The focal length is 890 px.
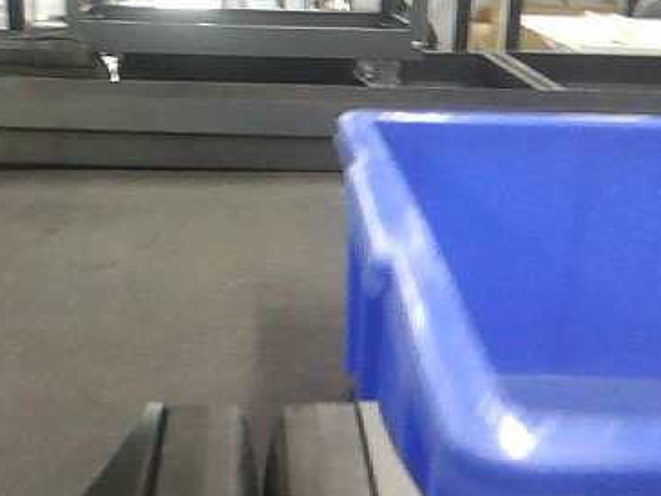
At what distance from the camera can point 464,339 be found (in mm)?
269

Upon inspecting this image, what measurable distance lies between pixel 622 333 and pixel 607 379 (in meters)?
0.031

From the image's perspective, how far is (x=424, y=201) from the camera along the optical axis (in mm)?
549

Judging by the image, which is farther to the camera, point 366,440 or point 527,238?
point 527,238

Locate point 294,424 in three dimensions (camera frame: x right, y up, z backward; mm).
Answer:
(-4, -20, -103)

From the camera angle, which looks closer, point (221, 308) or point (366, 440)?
point (366, 440)

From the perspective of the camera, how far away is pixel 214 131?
983 millimetres

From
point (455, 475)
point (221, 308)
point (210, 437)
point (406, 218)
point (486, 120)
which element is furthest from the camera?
point (221, 308)

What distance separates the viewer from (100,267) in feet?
2.445

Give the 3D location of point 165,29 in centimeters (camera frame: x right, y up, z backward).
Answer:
(-29.4, 39.1, -156.6)

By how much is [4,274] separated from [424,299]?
20.52 inches

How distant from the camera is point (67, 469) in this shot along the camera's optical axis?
48.3cm

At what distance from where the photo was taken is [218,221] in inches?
33.81

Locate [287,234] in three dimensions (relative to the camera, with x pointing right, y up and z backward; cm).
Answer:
(-4.1, 1.2, -83.3)

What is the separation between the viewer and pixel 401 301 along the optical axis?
30.1cm

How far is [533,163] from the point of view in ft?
1.794

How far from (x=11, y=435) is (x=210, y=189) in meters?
0.474

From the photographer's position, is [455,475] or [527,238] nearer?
[455,475]

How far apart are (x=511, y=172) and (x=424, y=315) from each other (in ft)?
0.934

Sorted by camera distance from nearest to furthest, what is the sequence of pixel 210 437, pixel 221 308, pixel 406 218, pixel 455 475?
pixel 210 437 < pixel 455 475 < pixel 406 218 < pixel 221 308

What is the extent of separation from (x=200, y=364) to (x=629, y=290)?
0.276 meters

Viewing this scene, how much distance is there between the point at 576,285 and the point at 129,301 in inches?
12.82

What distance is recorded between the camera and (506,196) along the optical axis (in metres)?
0.552
